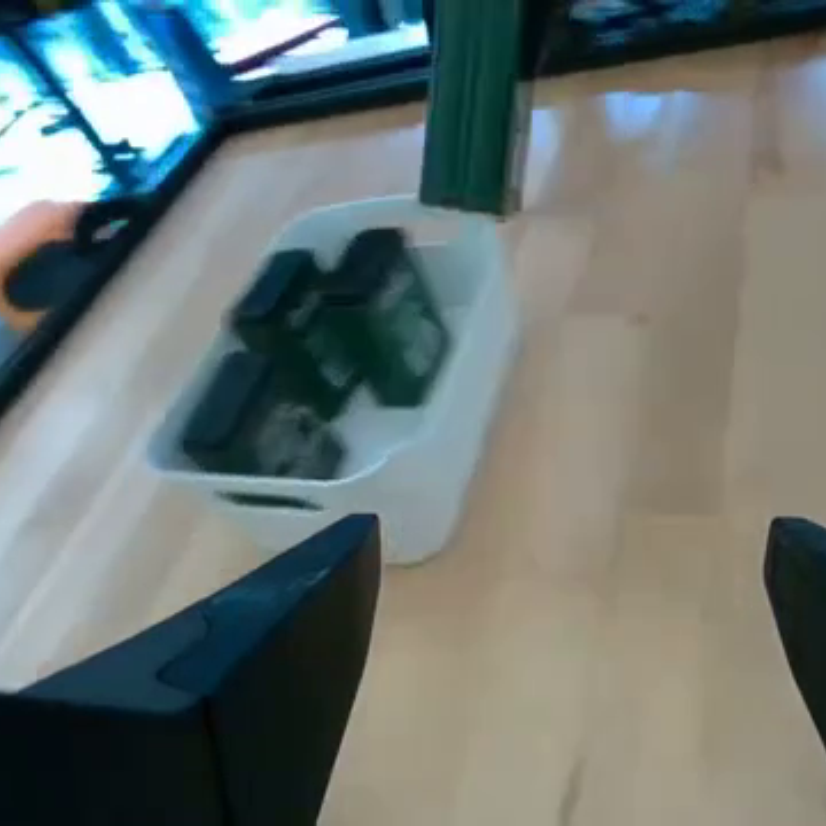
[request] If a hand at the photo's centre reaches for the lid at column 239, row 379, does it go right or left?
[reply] Left.
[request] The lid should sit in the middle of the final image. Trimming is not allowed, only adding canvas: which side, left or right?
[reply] Left.
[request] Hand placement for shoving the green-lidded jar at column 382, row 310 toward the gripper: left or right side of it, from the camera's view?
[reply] Left.
